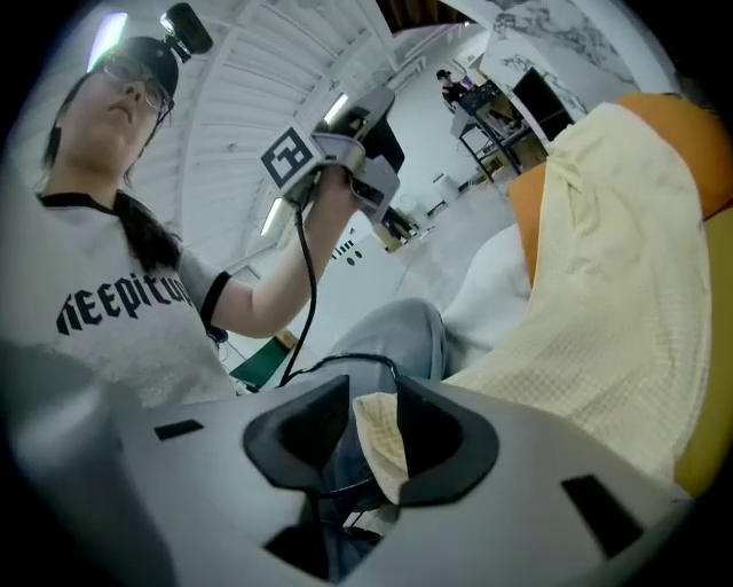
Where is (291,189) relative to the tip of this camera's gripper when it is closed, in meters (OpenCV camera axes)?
(-0.075, -0.158, 0.050)

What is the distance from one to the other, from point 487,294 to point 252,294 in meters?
0.42

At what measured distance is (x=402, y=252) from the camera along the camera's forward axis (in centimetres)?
264.1

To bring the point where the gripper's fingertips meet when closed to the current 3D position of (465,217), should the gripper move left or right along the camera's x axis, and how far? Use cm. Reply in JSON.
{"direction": "right", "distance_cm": 102.4}

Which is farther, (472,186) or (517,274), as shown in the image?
(472,186)

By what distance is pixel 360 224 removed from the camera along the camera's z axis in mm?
4332

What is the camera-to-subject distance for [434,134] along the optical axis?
8.819 ft

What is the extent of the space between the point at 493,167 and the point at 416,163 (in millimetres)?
1652

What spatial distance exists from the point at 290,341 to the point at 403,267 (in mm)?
2643

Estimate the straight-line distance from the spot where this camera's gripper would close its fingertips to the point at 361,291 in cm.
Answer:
160.8

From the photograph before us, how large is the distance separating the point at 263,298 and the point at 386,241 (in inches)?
137.17

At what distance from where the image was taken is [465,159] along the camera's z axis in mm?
2773

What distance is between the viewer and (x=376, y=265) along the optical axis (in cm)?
201.0

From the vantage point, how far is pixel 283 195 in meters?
0.16

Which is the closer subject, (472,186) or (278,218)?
(472,186)

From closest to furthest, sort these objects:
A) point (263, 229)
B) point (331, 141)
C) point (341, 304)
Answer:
1. point (331, 141)
2. point (341, 304)
3. point (263, 229)

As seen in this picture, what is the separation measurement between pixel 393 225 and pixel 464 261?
8.395ft

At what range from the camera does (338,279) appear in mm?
1634

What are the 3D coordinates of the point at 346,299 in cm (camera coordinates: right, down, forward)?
(-21.9, 9.3, 159.8)

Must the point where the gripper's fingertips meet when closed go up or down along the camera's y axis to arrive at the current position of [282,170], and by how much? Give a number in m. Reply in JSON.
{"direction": "up", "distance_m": 0.178}

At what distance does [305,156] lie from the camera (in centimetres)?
14.0

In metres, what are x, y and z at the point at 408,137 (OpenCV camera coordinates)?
(0.806, -3.210, 2.872)

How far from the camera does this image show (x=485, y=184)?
6.790 ft

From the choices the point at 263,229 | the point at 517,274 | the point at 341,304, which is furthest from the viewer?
the point at 263,229

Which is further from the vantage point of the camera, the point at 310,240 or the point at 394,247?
the point at 394,247

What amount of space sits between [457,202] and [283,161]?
124.96 inches

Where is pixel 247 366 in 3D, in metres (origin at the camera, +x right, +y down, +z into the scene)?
(-2.156, 1.352, 2.532)
